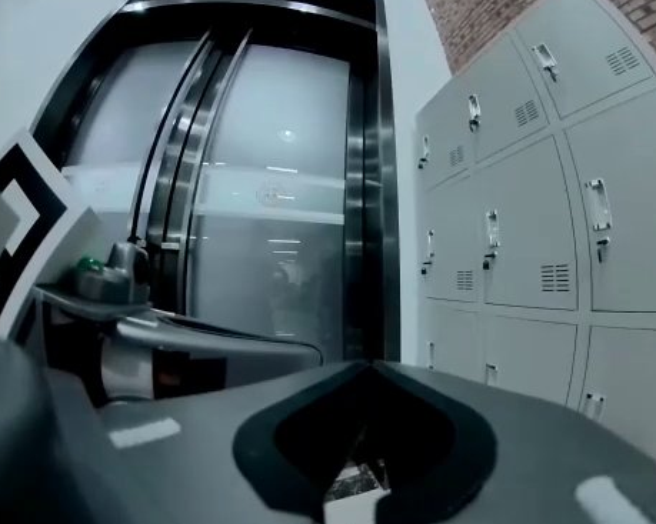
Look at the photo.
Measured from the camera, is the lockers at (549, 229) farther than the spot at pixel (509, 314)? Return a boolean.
False
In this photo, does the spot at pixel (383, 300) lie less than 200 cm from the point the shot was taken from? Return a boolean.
True
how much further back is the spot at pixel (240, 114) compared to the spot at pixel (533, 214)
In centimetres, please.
61.3
